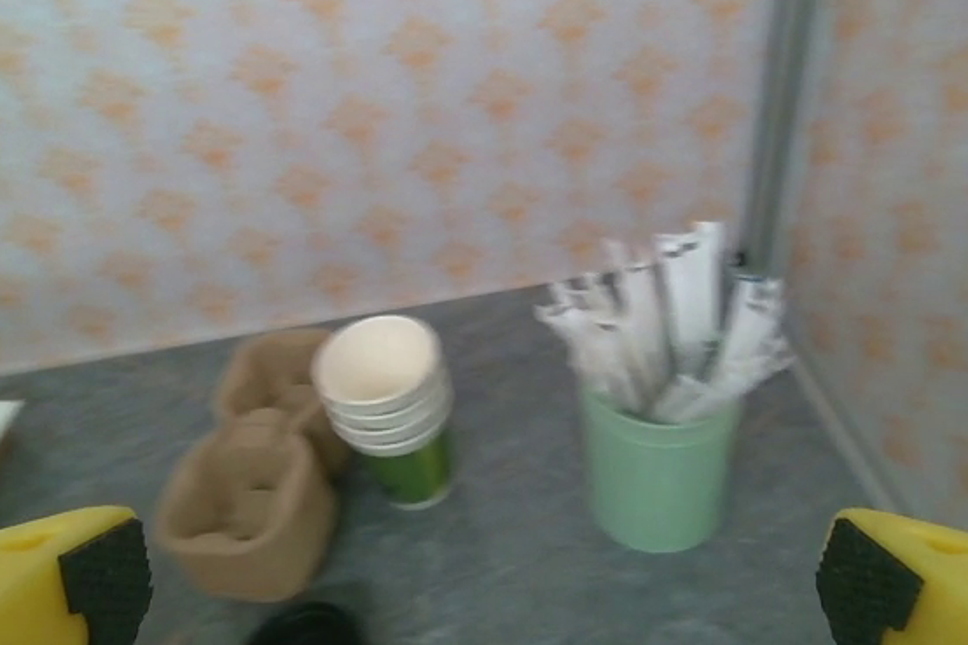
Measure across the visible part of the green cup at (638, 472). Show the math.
Physical size ≈ 10.1 cm
Endpoints: (587, 468), (728, 480)
Size in pixels = √((728 - 587)² + (480 - 468)²) = 142 px
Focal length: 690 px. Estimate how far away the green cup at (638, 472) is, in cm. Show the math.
Distance = focal length · physical size / size in pixels = 690 · 10.1 / 142 = 49.1 cm
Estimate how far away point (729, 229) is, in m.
0.795
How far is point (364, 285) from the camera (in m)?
0.789
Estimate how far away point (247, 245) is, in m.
0.739
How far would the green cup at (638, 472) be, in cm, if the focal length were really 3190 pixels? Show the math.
Distance = focal length · physical size / size in pixels = 3190 · 10.1 / 142 = 226.9 cm
